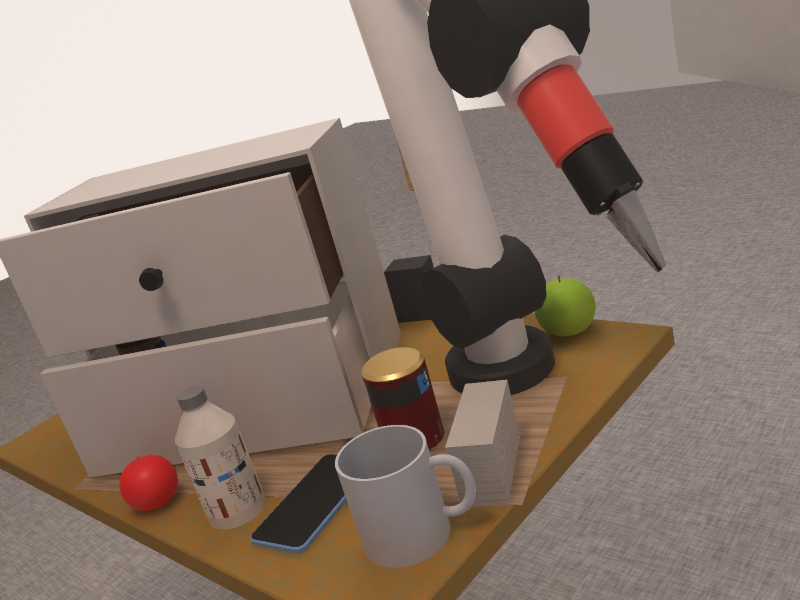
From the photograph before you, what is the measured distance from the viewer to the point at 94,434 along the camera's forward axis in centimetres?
102.9

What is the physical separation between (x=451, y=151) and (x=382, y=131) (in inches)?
221.70

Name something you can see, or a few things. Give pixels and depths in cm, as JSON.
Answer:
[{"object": "can", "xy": [403, 392], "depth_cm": 88.4}, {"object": "box", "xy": [408, 287], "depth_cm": 125.1}]

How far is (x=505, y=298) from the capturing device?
961mm

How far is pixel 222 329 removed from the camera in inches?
45.58

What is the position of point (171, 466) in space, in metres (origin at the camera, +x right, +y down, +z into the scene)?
(-0.275, 0.200, 0.959)

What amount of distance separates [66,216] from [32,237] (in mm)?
174

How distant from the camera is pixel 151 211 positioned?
0.92m

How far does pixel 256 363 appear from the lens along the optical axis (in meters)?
0.95

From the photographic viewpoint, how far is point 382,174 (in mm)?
5018

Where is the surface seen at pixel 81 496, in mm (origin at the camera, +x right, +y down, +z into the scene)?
(-413, 255, 1035)

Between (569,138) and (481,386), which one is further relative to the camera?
(481,386)

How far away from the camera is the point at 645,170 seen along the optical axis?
3.70 metres

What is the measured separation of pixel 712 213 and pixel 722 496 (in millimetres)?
1662

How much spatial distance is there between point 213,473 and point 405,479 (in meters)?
0.24

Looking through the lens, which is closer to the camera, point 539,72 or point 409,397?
point 539,72

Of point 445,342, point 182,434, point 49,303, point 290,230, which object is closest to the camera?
point 182,434

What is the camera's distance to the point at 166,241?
93.3cm
